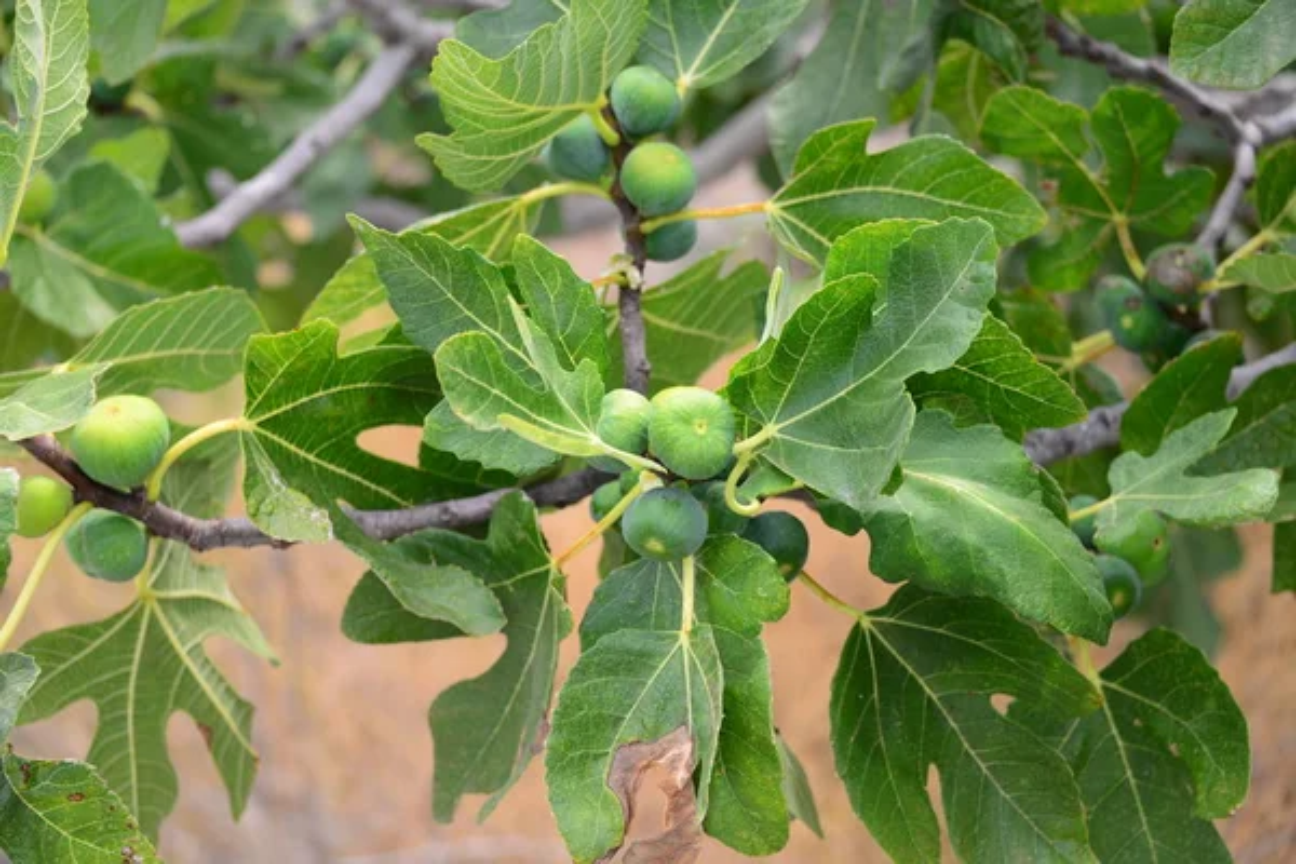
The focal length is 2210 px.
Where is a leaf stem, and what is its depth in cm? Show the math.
Location: (707, 214)
Endpoints: (640, 225), (767, 204)
Apparent size = √((767 − 640)² + (225 − 204)²) = 129 px
True size ≈ 5.2 cm
Distance from the camera = focal length × true size ÷ apparent size = 2210 × 5.2 ÷ 129 = 89.1 cm
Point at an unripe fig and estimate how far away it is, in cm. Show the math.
Location: (122, 439)
Endpoints: (78, 463), (165, 415)
Apparent size = √((165 − 78)² + (463 − 415)²) = 99 px
True size ≈ 3.7 cm
Distance from the camera = focal length × true size ÷ apparent size = 2210 × 3.7 ÷ 99 = 82.6 cm
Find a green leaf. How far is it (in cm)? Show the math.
Location: (521, 675)
Endpoints: (482, 817), (525, 497)
Apparent size = √((525 − 482)² + (817 − 497)²) = 323 px
True size ≈ 12.6 cm
Distance from the camera = focal length × true size ÷ apparent size = 2210 × 12.6 ÷ 323 = 86.2 cm
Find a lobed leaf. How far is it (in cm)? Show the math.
Location: (865, 353)
Endpoints: (780, 467), (962, 221)
Apparent size = √((962 − 780)² + (467 − 221)²) = 306 px
True size ≈ 10.5 cm
Distance from the camera = focal length × true size ÷ apparent size = 2210 × 10.5 ÷ 306 = 75.8 cm
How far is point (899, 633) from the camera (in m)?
0.868
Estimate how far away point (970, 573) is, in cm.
78.3
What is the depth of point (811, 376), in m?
0.762
